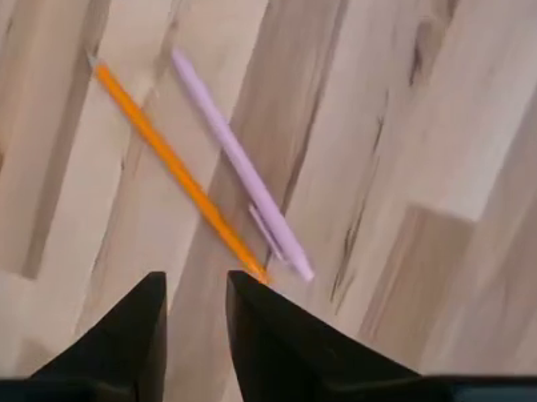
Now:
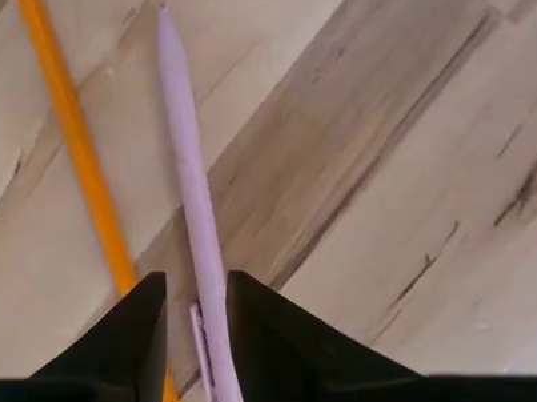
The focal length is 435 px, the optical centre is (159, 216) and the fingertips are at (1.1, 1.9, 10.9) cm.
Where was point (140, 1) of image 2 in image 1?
[159, 50]
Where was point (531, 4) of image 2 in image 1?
out of view
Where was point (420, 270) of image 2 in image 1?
[378, 128]
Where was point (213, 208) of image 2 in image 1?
[240, 143]
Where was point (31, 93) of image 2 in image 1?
[117, 121]
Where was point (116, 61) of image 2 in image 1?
[157, 85]
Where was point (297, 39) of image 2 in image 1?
[251, 32]
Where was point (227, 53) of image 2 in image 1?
[216, 56]
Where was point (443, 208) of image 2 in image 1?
[374, 86]
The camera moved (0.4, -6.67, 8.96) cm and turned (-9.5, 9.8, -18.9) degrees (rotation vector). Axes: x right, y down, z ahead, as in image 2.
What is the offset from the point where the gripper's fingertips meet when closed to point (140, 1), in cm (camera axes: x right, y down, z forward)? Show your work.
Match in image 1: (159, 50)
Lens distortion: small
With the camera's turn undone = (159, 50) rotated by (9.5, -9.8, 18.9) degrees = (154, -41)
Shift in y = -41 - 1 = -42 px
Pixels from centre = -41 - 216 = -257 px
Depth = (focal length × move down - pixels from centre × move ahead) / shift = (435 × (-6.67) - (-257) × 8.96) / (-42) = (-2901.45 - (-2302.72)) / (-42) = -598.73 / (-42) = 14.3 cm
Right of the camera = (x - centre x) × depth / focal length = (140 - 159) × 14.3 / 435 = -0.6 cm
Down from the camera = (y - centre y) × depth / focal length = (1 - 216) × 14.3 / 435 = -7.1 cm
From the fingertips = (right, down, depth) - fingertips = (-0.6, -7.1, 14.3) - (1.1, 1.9, 10.9) = (-1.7, -9.0, 3.4) cm
Would closing now pinch that exact spot? no
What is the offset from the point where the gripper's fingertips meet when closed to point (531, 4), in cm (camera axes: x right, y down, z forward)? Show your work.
Match in image 1: out of view, so can't triangulate
Depth by eye ≈ 12.4 cm
Right of the camera = (x - centre x) × depth / focal length = (531 - 159) × 12.4 / 435 = 10.6 cm
Down from the camera = (y - centre y) × depth / focal length = (4 - 216) × 12.4 / 435 = -6.0 cm
From the fingertips = (right, down, depth) - fingertips = (10.6, -6.0, 12.4) - (1.1, 1.9, 10.9) = (9.5, -7.9, 1.5) cm
Would closing now pinch that exact spot? no
